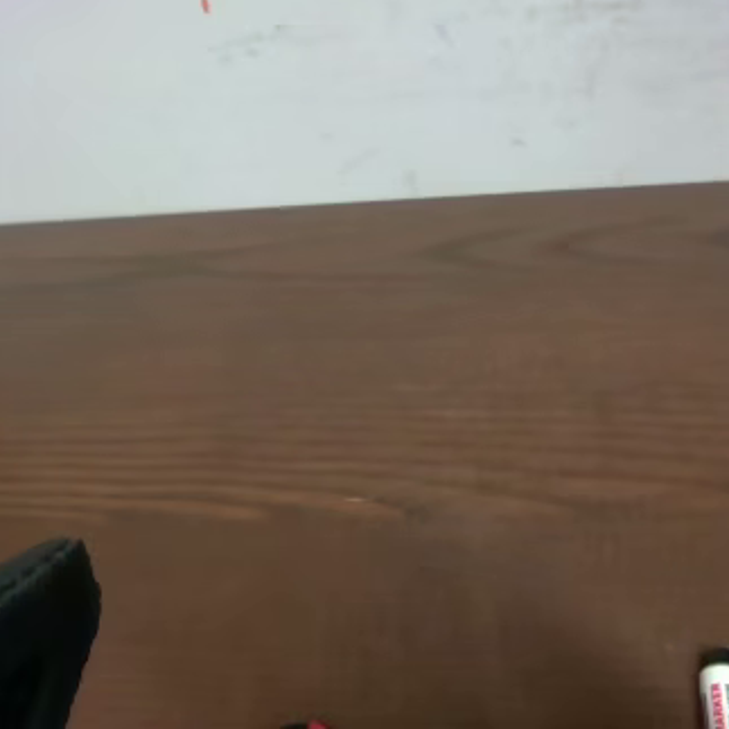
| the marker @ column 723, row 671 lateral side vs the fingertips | right |
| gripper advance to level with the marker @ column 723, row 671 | 0.09 metres |
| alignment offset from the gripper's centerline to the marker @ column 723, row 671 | 0.10 metres to the right, 0.14 metres down |
